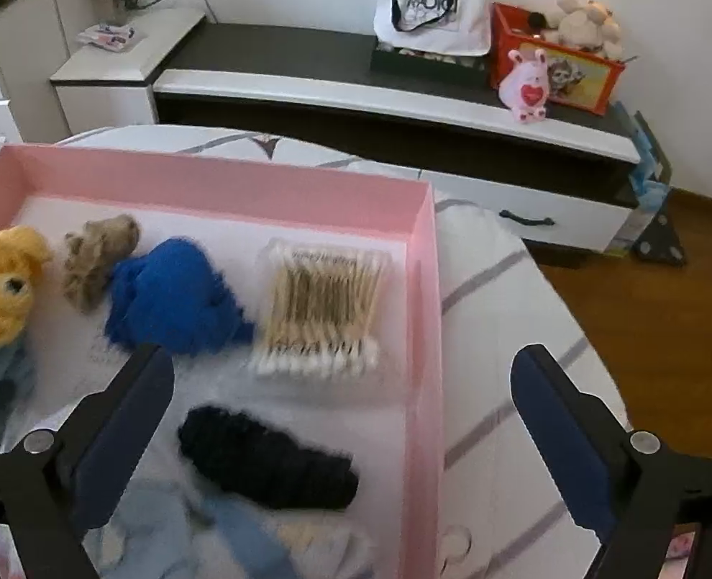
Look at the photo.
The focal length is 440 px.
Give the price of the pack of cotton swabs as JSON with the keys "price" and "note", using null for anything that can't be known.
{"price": null, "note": "The price can't be told from the photo."}
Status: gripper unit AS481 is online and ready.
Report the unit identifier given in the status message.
The unit identifier is AS481.
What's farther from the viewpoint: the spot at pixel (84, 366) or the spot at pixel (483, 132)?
spot at pixel (483, 132)
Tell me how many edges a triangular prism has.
A triangular prism has nine edges.
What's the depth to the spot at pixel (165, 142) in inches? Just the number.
12.4
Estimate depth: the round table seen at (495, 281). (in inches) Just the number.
10.6
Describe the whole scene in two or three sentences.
A pink-edged box holding bundles of yarn-like material, a pack of cotton swabs and other soft items sits on a table with a white striped cover. Dark gripper fingers reach in from both sides of the view. Behind the table, a low black and white cabinet holds a pink plush toy, a red box with stuffed toys and a white bag.
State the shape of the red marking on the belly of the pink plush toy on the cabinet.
A heart.
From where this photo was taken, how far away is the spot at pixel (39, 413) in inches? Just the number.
7.3
